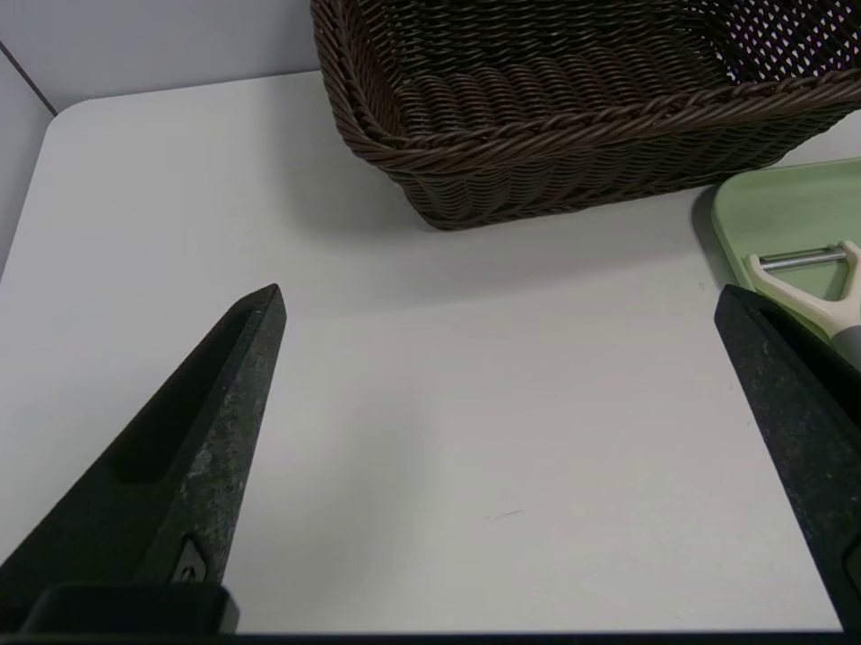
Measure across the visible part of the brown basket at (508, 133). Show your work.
Real span ≈ 25.1 cm
Opposite edges: (334, 114), (845, 114)
Span in pixels = 845 − 334 = 511 px
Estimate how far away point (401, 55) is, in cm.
39.8
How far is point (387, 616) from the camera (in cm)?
25.1
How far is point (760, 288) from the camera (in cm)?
31.5
